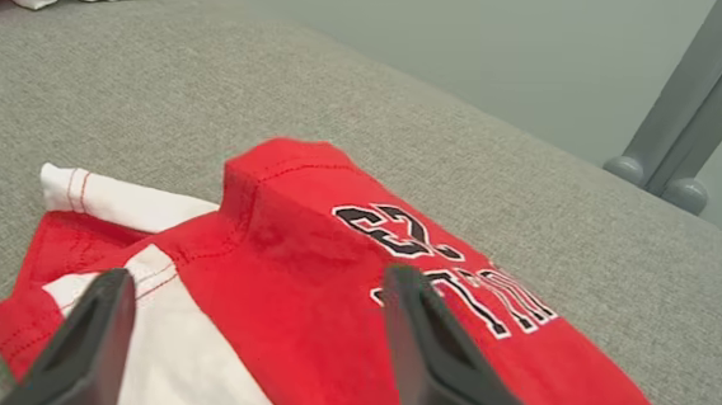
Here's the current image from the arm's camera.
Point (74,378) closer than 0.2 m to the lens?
Yes.

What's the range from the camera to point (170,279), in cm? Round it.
Approximately 18 cm.

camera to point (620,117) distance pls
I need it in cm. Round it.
Approximately 67 cm.

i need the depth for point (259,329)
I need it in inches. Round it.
Approximately 6 in.

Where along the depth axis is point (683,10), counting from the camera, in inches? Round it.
Approximately 24 in.

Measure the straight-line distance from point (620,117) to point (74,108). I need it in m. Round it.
Approximately 0.54 m.

